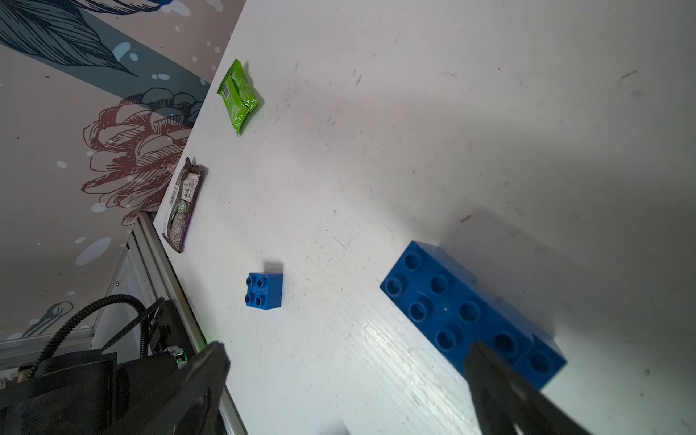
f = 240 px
Input: How much further along its pointing direction must the tool tip go to reach the level of the brown snack bar at (x=182, y=203) (inches)?
Output: 10.5 inches
Input: Give me the side offset to the brown snack bar at (x=182, y=203), measured from the fingertips. Use inches.
Output: 9.7 inches left
